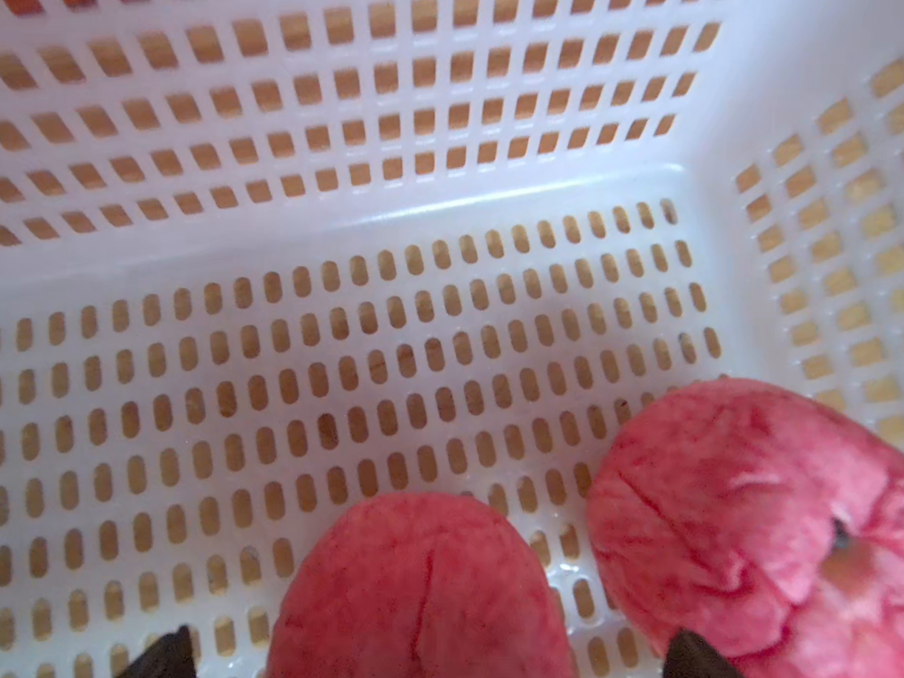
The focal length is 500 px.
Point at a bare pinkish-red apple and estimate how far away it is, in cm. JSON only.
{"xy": [419, 677], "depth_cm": 8.8}
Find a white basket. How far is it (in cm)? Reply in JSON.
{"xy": [163, 271], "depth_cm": 16.2}
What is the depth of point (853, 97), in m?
0.14
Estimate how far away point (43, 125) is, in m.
0.12
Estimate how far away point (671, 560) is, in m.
0.10
